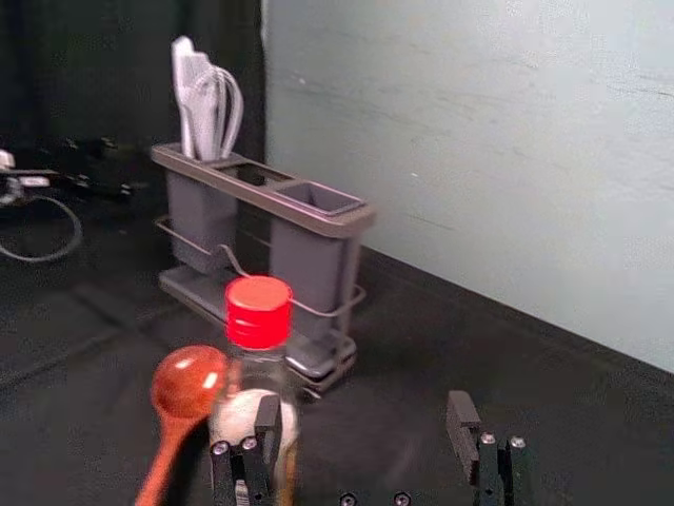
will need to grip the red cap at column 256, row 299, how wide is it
2.7cm.

